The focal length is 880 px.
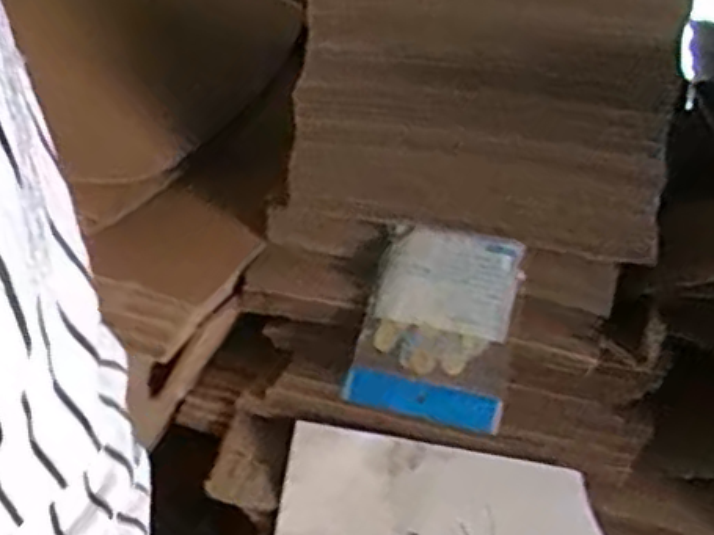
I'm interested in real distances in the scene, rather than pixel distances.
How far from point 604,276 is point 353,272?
0.226 meters

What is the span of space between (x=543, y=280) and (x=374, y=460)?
0.223 m

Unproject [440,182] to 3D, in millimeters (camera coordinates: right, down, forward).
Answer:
(75, -76, 791)

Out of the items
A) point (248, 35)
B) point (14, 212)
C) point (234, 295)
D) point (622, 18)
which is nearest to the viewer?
point (14, 212)

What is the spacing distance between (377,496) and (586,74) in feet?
1.342

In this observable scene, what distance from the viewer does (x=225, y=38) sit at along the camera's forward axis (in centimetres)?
106.9

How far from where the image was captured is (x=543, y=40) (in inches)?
27.80

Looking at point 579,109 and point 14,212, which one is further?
point 579,109

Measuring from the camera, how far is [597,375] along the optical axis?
76.3 cm

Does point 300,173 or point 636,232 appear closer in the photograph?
point 636,232

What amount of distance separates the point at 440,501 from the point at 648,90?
0.393 metres

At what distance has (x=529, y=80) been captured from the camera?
0.727m

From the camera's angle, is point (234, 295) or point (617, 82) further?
point (234, 295)

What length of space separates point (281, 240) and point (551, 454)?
32.4cm

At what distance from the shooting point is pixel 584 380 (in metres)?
0.767

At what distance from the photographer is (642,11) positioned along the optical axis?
66.3 centimetres

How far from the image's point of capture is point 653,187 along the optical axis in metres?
0.725

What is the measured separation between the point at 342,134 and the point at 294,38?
314mm

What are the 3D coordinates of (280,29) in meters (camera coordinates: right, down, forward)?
(-0.092, -0.286, 1.061)

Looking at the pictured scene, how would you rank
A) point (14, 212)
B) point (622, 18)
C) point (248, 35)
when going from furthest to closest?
point (248, 35)
point (622, 18)
point (14, 212)

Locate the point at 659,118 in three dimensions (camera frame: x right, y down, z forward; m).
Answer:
(0.240, -0.118, 0.694)

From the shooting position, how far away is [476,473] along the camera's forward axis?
779mm

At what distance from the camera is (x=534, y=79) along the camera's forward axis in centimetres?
72.5
